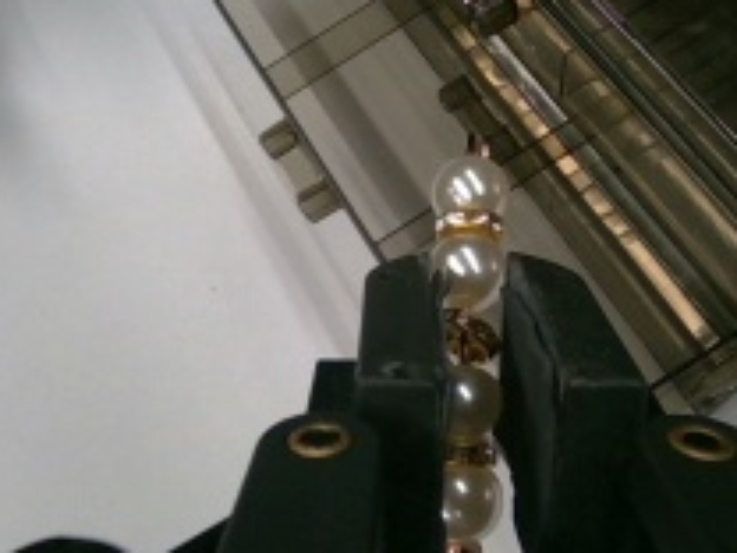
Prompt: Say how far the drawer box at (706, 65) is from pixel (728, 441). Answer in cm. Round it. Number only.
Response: 24

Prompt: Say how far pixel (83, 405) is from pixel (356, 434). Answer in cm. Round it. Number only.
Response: 23

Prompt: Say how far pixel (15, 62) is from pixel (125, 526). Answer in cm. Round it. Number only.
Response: 21

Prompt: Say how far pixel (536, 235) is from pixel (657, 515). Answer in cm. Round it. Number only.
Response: 20

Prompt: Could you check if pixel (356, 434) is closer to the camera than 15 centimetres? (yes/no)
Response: Yes

